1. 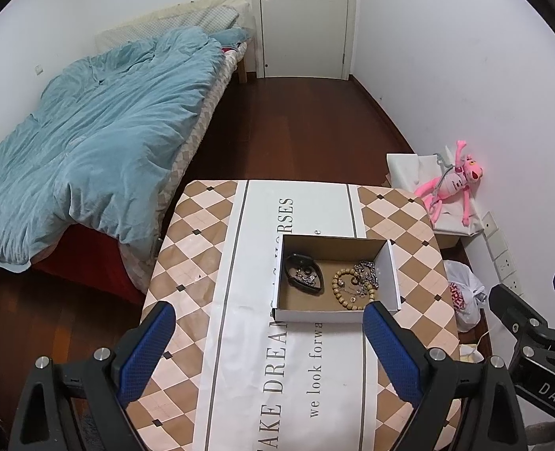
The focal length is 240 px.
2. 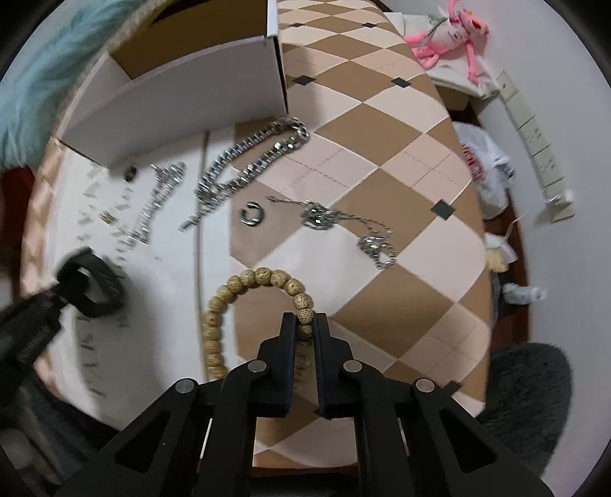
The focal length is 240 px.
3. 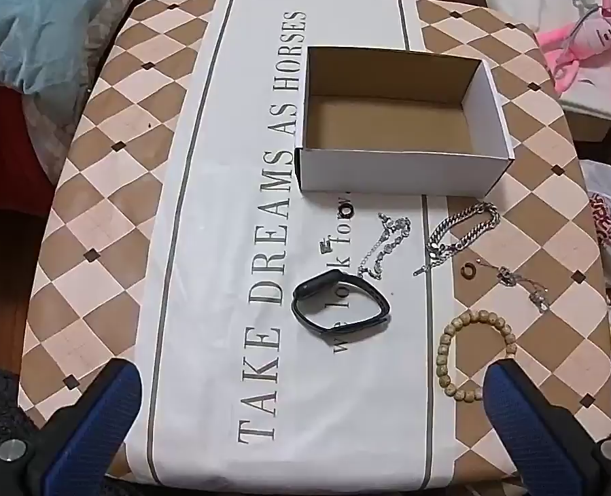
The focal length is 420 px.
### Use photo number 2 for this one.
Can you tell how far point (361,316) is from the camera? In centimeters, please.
The depth is 12.8 cm.

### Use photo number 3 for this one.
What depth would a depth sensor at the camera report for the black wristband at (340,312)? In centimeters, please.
Roughly 33.8 cm from the viewpoint.

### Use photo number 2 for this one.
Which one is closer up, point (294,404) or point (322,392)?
Point (322,392), it seems.

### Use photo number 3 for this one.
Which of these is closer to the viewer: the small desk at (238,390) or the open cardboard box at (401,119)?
The closer one is the small desk.

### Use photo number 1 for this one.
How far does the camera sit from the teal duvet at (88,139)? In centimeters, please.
40.1 cm, roughly.

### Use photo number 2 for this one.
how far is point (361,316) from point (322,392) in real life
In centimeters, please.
Close to 6.7 cm.

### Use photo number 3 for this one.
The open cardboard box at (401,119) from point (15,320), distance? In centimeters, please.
~90.0 cm

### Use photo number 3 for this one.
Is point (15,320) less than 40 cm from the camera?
No.

